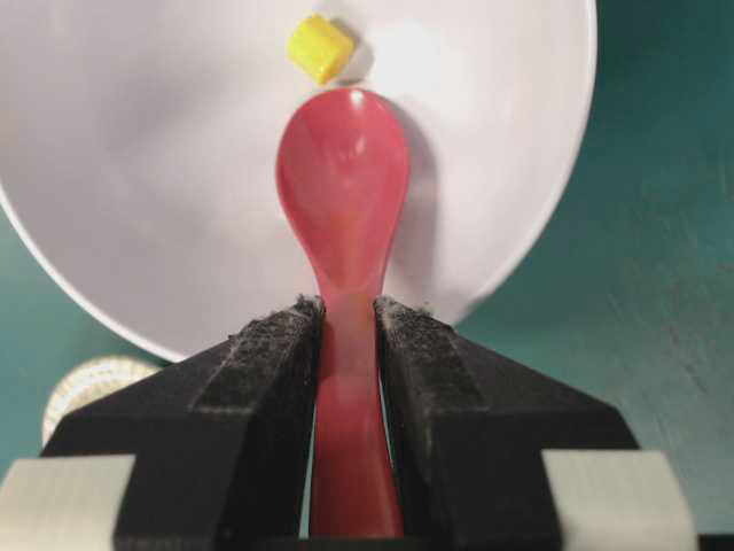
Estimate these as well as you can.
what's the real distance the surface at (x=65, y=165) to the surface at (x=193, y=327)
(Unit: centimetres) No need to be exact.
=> About 6 centimetres.
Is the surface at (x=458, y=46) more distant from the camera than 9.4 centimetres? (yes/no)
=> Yes.
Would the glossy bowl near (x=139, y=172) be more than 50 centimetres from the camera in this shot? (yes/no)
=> No.
